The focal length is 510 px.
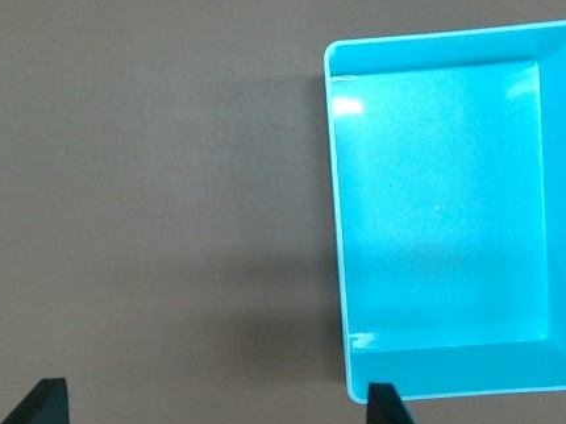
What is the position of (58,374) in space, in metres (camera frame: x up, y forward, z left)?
(-0.183, 0.557, 0.252)

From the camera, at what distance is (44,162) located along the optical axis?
1.768 ft

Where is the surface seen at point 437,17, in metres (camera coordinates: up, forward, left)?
(0.201, 0.532, -0.159)

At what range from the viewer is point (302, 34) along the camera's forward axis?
53.2 centimetres

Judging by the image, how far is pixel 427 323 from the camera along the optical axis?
555 millimetres

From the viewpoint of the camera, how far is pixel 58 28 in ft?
1.732

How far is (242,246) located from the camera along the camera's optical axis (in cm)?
54.8

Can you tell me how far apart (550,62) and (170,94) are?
38.4cm

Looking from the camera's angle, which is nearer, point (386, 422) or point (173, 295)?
point (386, 422)

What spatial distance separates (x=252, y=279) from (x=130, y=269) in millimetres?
133

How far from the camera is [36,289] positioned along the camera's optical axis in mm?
549

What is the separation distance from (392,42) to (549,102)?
196 millimetres

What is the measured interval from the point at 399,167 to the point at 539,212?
154 millimetres

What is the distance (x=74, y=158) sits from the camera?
53.9 cm

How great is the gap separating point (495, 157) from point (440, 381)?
235 mm

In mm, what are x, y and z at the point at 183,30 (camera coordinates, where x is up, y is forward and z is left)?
(191, 530, 105)

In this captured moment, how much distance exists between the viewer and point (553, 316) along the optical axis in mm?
544

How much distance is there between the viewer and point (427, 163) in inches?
21.33

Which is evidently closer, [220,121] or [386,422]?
[386,422]

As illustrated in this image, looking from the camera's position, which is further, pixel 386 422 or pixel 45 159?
pixel 45 159

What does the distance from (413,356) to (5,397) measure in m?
0.455
